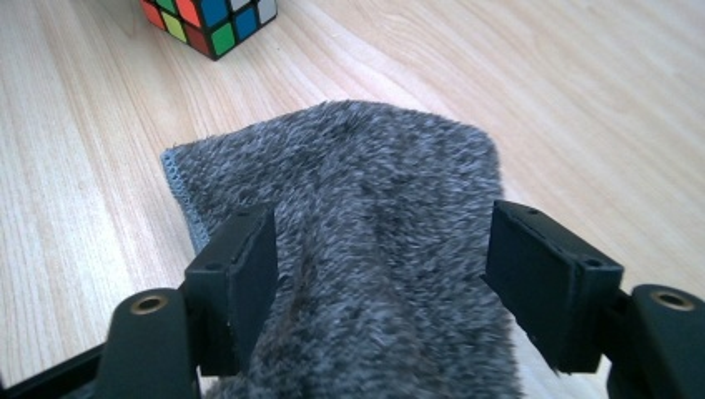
**Estimate the camera's range to the point at <690, 200>. (in inches)**
7.4 inches

**Quick one: depth of the point at <49, 102>? (in inches)**
7.3 inches

**Taking depth into account, what's the distance between the point at <133, 198> and the point at <167, 42>? (in inches)**
4.2 inches

**From this vantage point, how far off is the point at <704, 155>? (in inches)**
8.0 inches

